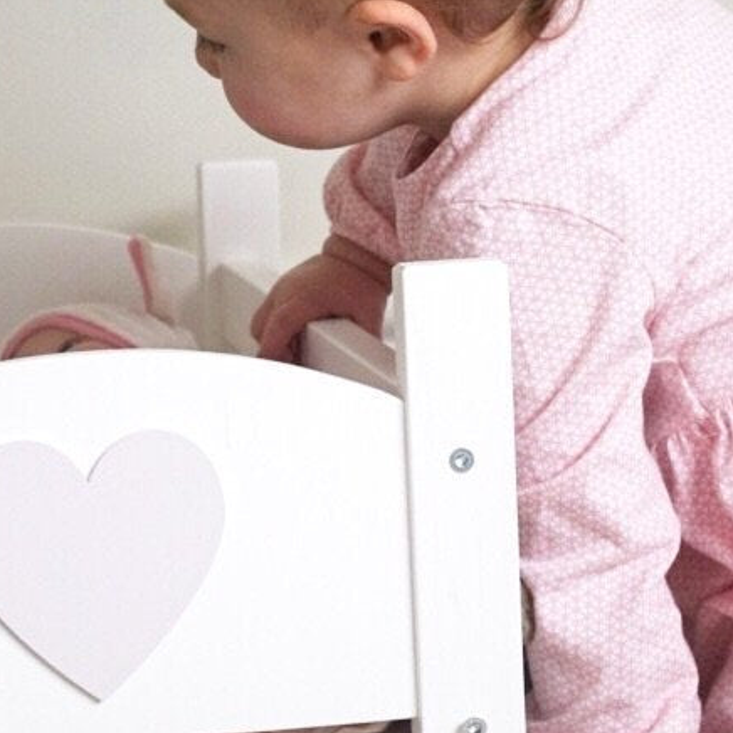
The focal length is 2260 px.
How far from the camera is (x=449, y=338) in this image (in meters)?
0.91

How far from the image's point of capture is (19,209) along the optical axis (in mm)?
1538

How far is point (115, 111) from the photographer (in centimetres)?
150

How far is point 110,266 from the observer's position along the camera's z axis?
55.2 inches

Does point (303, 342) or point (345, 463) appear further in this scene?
point (303, 342)

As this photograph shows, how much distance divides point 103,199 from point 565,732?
2.12 feet

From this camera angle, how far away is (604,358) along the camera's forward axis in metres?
0.97

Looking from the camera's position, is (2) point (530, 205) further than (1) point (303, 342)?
No

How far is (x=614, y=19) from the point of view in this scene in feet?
3.33

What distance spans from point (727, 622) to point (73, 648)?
0.34 meters

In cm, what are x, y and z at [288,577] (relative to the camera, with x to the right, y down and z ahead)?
(-3, 9, 92)

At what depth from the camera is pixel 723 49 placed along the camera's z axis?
1.04m

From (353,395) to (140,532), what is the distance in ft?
0.33

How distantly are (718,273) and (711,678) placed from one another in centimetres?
22

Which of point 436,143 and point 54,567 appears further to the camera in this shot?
point 436,143

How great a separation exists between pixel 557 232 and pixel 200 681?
24cm

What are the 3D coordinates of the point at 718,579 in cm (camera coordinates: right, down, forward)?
(17, 10, 107)

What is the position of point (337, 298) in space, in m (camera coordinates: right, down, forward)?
(-0.01, -0.03, 1.16)

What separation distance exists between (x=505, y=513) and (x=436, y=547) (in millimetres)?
32

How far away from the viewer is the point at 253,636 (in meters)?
0.93

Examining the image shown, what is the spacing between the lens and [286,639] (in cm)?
93
